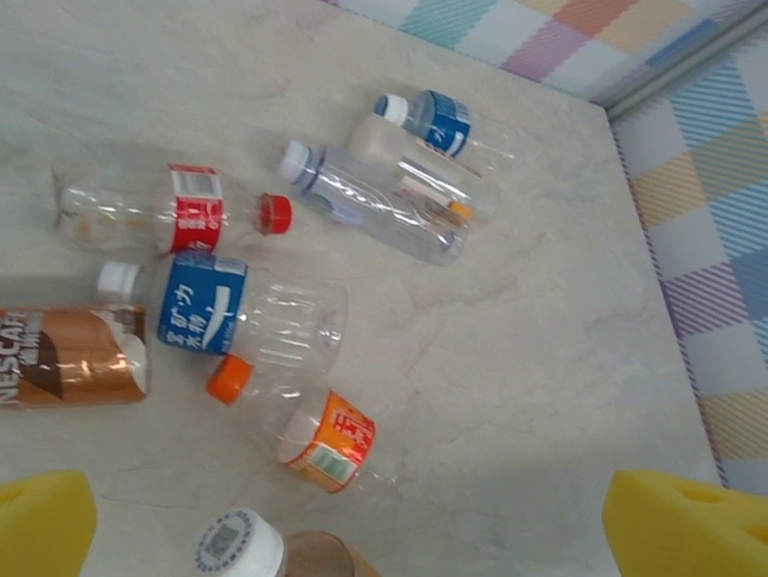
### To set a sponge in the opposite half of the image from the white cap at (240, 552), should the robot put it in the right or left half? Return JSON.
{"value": "right"}

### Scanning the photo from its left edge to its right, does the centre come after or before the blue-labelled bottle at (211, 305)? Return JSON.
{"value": "after"}

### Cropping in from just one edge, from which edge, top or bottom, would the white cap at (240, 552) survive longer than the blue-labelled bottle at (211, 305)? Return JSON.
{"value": "top"}

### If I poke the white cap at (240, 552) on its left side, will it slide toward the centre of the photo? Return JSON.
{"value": "yes"}

